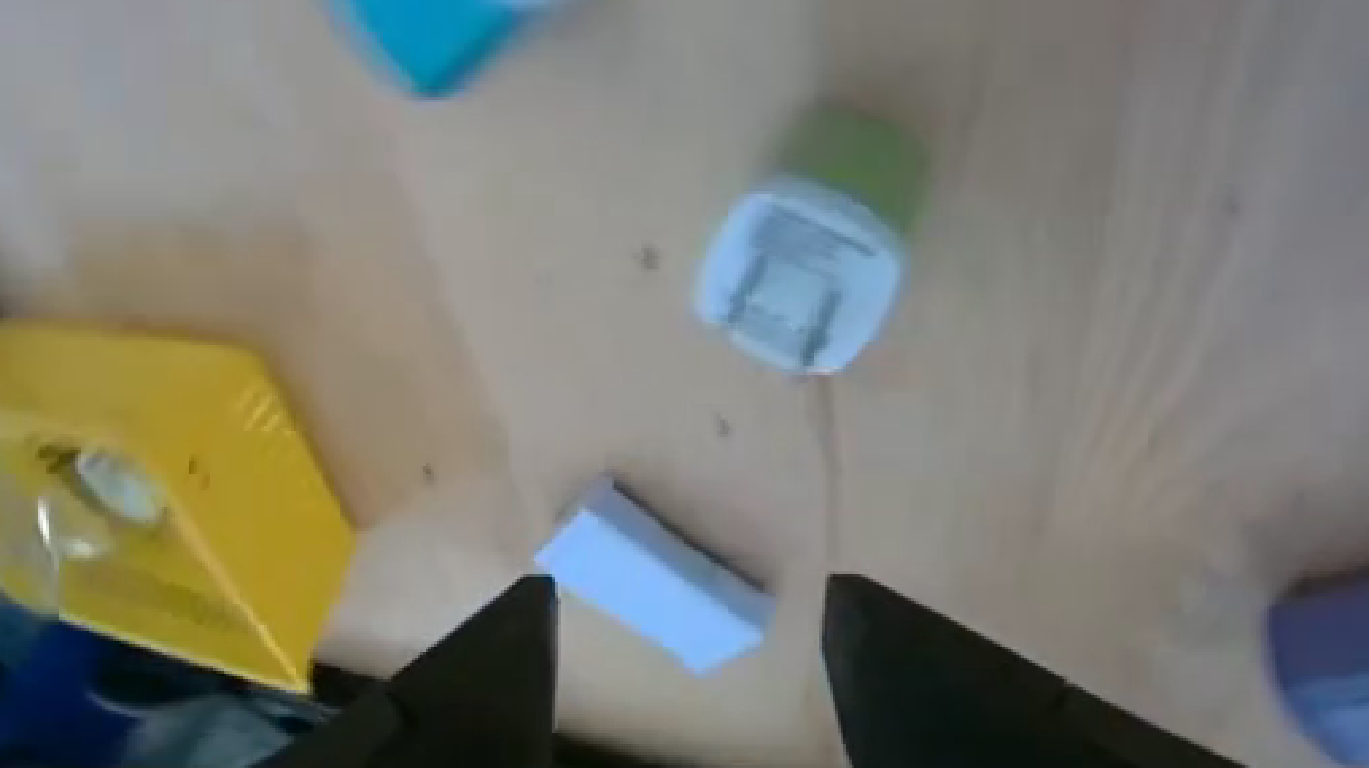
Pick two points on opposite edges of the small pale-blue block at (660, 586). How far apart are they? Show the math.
True span: about 6.8 cm
Edge pixels: (567, 521), (750, 650)
Span in the image = sqrt((750 - 567)^2 + (650 - 521)^2) = 224 px
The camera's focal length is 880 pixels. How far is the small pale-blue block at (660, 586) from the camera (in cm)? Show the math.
Depth = focal length * true span / span in the image = 880 * 6.8 / 224 = 26.7 cm
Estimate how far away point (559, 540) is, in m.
0.265
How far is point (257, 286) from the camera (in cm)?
26.2
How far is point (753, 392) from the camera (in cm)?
21.2
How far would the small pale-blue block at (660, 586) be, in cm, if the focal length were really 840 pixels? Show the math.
Depth = focal length * true span / span in the image = 840 * 6.8 / 224 = 25.5 cm
